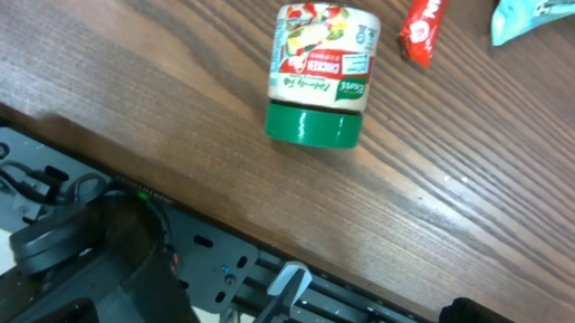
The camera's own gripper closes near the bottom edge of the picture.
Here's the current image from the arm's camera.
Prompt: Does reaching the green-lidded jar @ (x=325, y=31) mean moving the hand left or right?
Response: Right for the green-lidded jar @ (x=325, y=31).

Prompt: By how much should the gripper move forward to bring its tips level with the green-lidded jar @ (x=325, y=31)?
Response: Roughly 157 millimeters ahead of the tips.

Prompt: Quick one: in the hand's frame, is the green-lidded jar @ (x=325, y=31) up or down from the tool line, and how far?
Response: You'd move 62 millimeters up.

